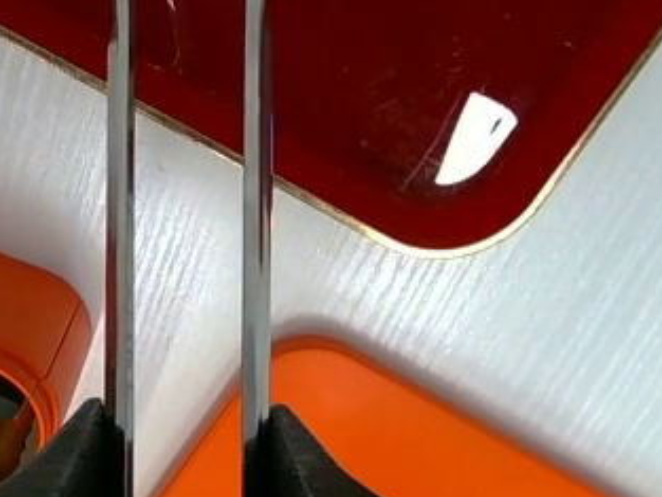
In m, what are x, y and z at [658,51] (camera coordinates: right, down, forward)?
(0.086, -0.052, 0.241)

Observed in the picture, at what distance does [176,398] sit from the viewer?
10.37 inches

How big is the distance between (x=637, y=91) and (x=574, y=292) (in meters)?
0.060

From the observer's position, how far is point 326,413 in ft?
0.877

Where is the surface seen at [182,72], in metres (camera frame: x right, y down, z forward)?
(-0.041, -0.048, 0.227)

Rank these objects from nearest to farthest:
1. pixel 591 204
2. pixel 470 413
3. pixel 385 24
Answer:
pixel 385 24 < pixel 591 204 < pixel 470 413

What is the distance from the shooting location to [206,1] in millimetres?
222

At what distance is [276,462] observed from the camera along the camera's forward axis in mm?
115

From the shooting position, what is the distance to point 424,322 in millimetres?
262

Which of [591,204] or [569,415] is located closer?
[591,204]

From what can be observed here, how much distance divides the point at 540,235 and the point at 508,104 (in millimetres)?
41

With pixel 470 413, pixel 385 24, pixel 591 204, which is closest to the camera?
pixel 385 24

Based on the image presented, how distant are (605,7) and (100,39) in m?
0.133

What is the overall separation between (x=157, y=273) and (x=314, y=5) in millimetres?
89

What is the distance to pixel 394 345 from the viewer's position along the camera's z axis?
264mm

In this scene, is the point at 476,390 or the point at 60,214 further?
the point at 476,390

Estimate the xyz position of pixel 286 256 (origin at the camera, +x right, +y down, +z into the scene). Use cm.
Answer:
(-1.4, 0.3, 25.0)

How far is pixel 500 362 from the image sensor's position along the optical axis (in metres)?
0.270

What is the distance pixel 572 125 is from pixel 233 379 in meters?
0.123

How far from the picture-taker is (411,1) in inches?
9.02

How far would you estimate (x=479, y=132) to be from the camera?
0.798 ft

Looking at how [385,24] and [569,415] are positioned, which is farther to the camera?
[569,415]

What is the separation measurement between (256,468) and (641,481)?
205 millimetres
